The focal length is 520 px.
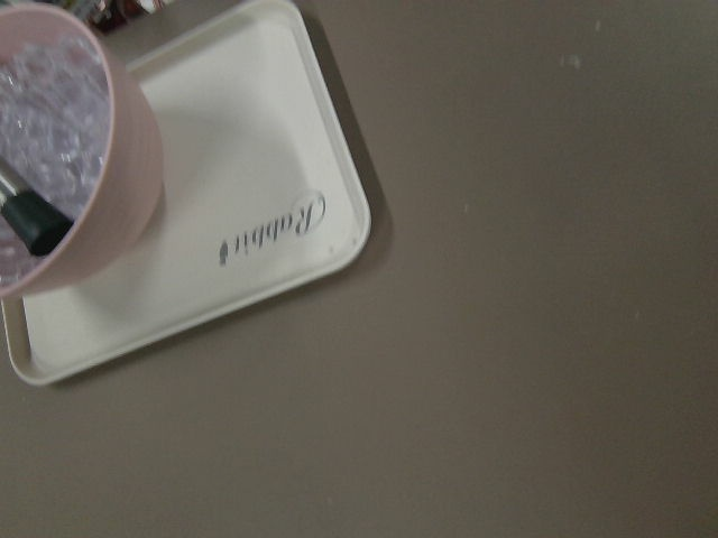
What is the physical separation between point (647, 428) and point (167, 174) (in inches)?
13.96

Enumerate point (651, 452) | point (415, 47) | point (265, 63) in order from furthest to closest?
point (265, 63) → point (415, 47) → point (651, 452)

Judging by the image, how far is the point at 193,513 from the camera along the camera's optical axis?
13.71 inches

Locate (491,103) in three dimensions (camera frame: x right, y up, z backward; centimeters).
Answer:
(8.2, 10.5, -32.4)

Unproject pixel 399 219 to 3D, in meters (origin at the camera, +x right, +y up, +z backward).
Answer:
(0.026, 0.034, -0.332)

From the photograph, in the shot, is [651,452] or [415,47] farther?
[415,47]

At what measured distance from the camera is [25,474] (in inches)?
15.67

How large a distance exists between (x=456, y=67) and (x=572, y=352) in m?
0.190

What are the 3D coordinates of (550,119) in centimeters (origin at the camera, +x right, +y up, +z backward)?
(11.4, 9.1, -31.1)

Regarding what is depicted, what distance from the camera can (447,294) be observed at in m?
0.315

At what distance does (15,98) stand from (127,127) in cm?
11.5

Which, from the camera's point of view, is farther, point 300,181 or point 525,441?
point 300,181

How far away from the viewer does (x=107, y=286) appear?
0.394 m

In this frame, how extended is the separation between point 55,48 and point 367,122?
21.1 cm

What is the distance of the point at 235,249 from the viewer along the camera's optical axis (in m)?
0.363

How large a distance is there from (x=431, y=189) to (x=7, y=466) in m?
0.387

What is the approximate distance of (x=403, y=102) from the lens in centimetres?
34.3

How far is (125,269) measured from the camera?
391 mm

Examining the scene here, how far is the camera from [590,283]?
0.954 ft

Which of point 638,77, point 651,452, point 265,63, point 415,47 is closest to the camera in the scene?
point 651,452

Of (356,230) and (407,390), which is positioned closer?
(407,390)

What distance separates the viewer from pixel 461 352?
308 millimetres

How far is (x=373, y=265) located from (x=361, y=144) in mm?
83
